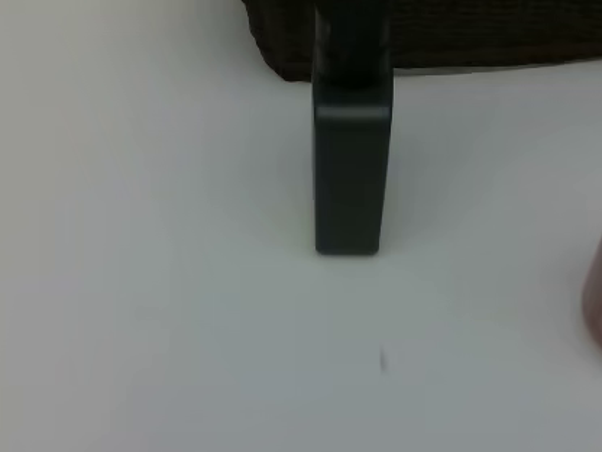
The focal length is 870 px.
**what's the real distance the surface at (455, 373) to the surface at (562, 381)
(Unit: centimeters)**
Approximately 5.0 centimeters.

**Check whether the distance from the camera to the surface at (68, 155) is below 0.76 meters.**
Yes.

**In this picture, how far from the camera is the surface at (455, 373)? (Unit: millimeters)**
Around 404 millimeters.

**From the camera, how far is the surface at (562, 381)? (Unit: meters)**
Depth: 0.400 meters.

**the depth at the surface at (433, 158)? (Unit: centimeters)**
Depth: 49.2 centimeters.

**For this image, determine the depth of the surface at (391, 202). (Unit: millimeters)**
472 millimeters from the camera.

